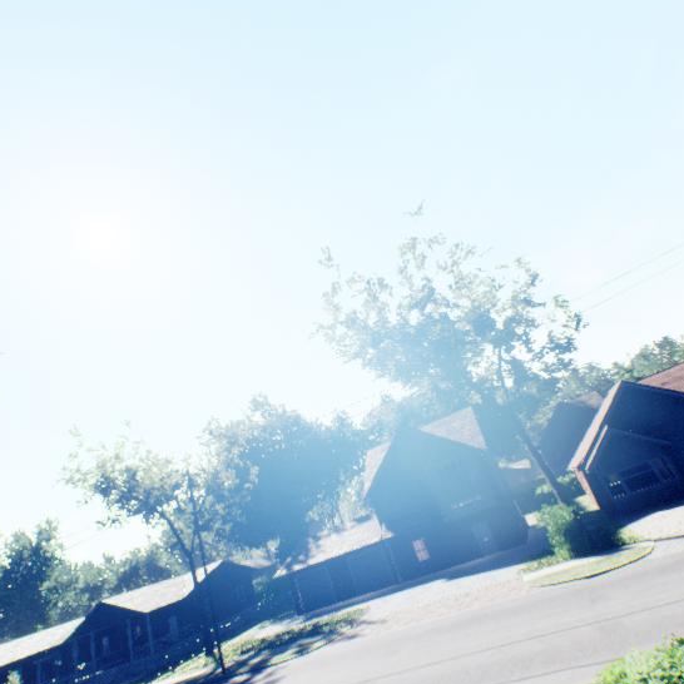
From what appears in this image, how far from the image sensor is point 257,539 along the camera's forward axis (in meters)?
55.9

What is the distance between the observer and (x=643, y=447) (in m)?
26.9

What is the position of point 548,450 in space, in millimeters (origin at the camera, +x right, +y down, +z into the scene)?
(28850, 15539, 56919)

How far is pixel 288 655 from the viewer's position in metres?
20.9

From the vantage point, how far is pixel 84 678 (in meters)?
35.6

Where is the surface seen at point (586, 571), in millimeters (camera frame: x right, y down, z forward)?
(10253, 9748, 16933)

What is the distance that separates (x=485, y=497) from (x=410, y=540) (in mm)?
7206

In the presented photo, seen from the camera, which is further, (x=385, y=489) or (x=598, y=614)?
(x=385, y=489)

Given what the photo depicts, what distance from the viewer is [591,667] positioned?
975 cm

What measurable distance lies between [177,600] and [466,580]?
2875 centimetres

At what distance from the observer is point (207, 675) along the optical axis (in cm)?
2318

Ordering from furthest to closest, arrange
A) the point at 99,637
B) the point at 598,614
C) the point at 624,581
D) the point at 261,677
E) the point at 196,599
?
the point at 99,637 > the point at 196,599 > the point at 261,677 > the point at 624,581 > the point at 598,614

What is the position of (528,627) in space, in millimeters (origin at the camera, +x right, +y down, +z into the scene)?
(6287, 9746, 13576)

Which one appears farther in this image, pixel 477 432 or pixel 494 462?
pixel 494 462

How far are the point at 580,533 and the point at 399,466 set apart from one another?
1527cm

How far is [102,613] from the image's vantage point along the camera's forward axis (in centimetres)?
3690

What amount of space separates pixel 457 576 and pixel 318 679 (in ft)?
43.6

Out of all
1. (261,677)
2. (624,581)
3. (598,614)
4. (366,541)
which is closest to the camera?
(598,614)

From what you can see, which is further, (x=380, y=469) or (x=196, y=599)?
(x=196, y=599)

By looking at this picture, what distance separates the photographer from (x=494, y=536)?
29.9 m

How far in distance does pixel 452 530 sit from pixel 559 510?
11838 mm

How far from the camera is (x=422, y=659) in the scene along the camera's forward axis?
46.0ft

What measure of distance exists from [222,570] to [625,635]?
143ft
